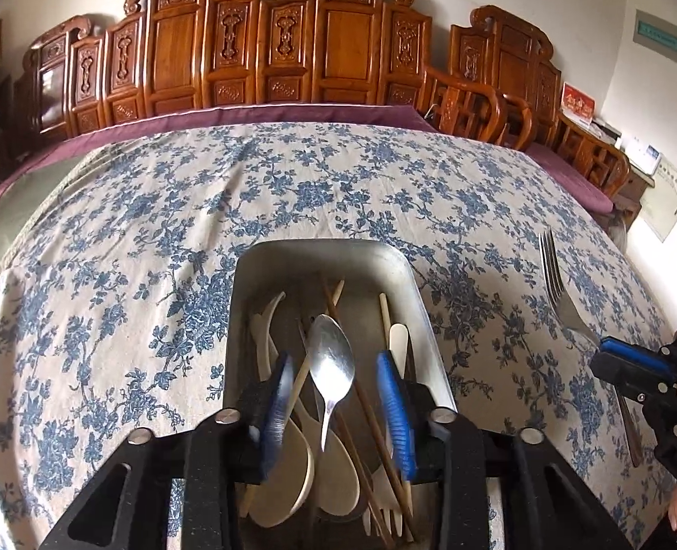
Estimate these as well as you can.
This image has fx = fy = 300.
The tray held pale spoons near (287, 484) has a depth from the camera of 5 in.
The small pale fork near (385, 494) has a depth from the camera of 5 in.
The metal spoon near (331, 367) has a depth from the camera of 5 in.
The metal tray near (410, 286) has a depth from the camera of 8 in.
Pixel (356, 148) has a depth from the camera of 19 in.
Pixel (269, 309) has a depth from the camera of 9 in.
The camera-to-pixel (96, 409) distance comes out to 6 in.
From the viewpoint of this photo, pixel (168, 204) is 13 in away.
